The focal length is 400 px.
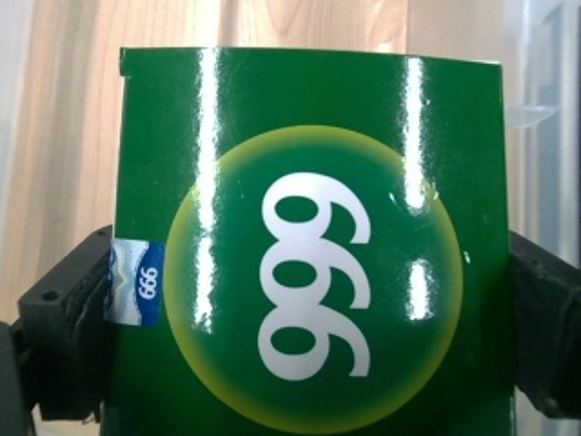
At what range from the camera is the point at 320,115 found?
0.248ft

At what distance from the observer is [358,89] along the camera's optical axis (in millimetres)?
76

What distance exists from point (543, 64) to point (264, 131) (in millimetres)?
210

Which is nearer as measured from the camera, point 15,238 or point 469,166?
point 469,166

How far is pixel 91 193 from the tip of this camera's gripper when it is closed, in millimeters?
132

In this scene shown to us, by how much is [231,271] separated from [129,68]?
0.04 meters

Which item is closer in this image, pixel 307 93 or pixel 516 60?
pixel 307 93

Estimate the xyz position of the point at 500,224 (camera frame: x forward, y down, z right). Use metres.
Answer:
(0.079, 0.001, 0.040)

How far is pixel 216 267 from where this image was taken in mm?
72

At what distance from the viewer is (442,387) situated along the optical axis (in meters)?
0.07

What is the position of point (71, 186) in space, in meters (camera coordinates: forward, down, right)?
(0.194, -0.016, -0.113)

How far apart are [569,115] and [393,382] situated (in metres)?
0.21

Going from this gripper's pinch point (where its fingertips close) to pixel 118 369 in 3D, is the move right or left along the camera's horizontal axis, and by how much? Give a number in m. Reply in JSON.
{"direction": "left", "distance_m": 0.032}

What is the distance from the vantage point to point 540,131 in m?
0.22

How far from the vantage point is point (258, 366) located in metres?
0.07

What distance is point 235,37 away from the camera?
0.686ft

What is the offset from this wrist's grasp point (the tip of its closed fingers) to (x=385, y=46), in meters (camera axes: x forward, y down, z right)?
(0.098, -0.098, 0.050)

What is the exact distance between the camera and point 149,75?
0.240ft

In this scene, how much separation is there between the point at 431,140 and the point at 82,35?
0.676 feet

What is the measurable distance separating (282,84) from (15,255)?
7.29 inches

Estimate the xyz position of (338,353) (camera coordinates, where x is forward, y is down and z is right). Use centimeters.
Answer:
(7.3, 2.5, 0.9)

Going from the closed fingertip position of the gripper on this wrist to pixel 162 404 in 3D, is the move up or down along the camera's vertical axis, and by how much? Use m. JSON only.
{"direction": "down", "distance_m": 0.027}

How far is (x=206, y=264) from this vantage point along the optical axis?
0.236 feet

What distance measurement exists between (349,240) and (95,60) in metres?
0.19

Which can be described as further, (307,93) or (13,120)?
(13,120)
